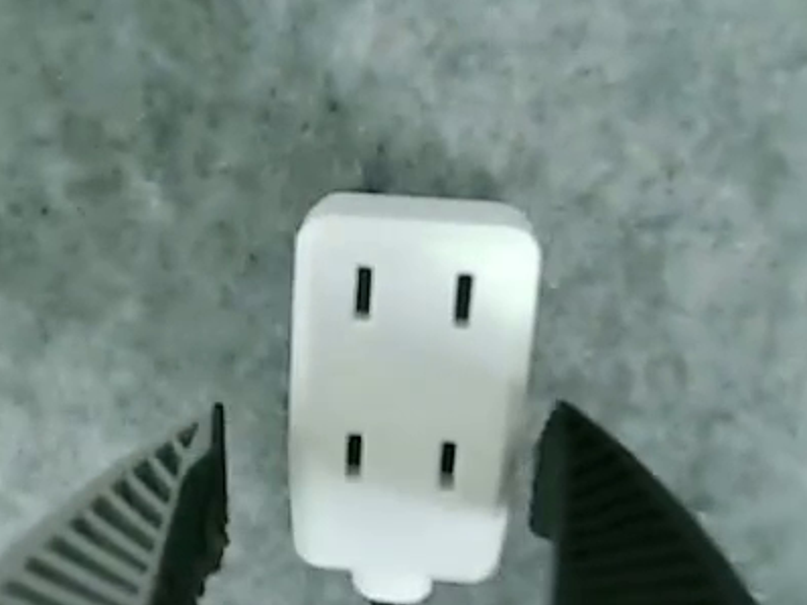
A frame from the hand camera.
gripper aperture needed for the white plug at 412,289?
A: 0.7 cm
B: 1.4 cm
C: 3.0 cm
C
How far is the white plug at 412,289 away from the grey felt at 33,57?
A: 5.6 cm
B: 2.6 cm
A
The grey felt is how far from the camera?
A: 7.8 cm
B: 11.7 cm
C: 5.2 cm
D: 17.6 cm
B
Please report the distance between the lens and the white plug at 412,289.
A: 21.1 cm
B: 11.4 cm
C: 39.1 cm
B
